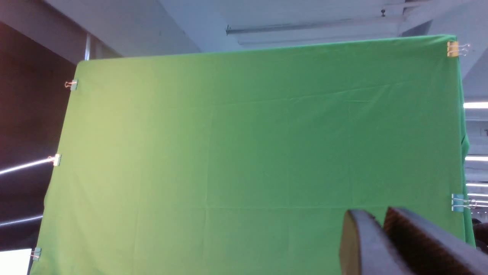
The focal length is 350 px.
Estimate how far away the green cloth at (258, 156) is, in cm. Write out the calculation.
Real size ≈ 80.8 cm
Edge pixels: (54, 159), (466, 154)
Size in pixels = √((466 − 54)² + (159 − 154)²) = 412 px
Depth = focal length × real size ÷ size in pixels = 350 × 80.8 ÷ 412 = 68.6 cm
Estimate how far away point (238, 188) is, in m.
0.64
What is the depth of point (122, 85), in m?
0.76
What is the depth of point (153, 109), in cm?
72.2
